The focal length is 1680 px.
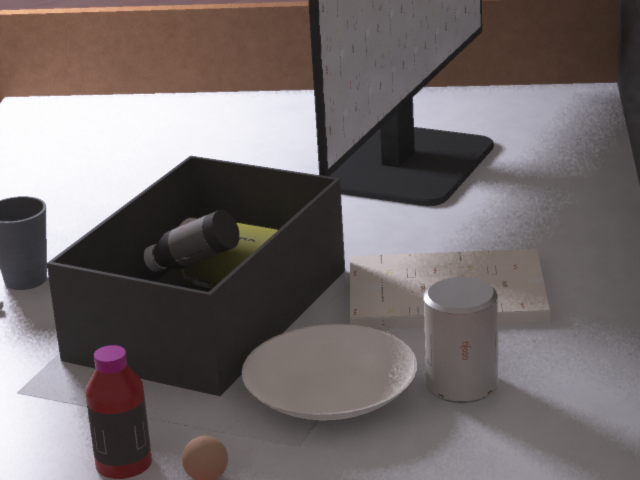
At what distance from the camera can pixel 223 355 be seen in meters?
1.737

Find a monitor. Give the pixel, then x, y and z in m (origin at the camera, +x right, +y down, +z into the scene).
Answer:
[379, 91], at (0.074, -0.185, 2.091)

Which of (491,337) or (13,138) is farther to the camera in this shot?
(13,138)

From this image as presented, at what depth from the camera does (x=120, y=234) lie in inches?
74.42

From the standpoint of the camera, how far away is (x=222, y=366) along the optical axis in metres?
1.739

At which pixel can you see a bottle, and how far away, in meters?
(117, 416), 1.588 meters

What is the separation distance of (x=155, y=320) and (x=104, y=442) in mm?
179

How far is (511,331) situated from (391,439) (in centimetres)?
24.5

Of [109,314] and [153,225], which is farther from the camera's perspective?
[153,225]

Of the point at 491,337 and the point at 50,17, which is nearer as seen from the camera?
the point at 491,337

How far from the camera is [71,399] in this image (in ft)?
5.758

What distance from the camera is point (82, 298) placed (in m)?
1.773

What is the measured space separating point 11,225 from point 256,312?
33.6 cm

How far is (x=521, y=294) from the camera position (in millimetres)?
1876

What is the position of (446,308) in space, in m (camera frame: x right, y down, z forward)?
(0.125, 0.068, 1.662)

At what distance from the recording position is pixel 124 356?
5.202ft

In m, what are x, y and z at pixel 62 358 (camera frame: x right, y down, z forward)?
(-0.280, 0.129, 1.825)

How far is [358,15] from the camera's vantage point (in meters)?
1.997

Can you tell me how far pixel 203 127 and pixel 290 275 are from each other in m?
0.606
